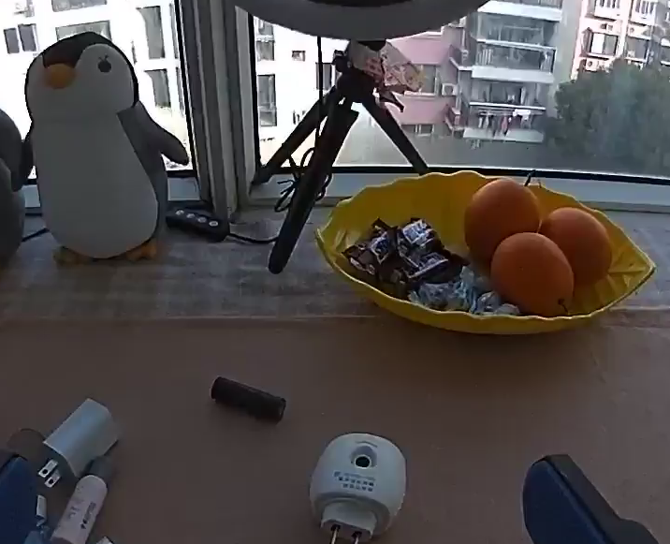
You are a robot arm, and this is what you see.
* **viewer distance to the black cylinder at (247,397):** 389 millimetres.
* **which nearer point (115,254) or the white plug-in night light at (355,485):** The white plug-in night light at (355,485).
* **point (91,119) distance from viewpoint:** 452 millimetres.
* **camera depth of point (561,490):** 91 millimetres.
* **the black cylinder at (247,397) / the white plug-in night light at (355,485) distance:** 123 millimetres.
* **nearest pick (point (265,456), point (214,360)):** Point (265,456).
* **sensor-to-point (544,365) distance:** 437 millimetres.
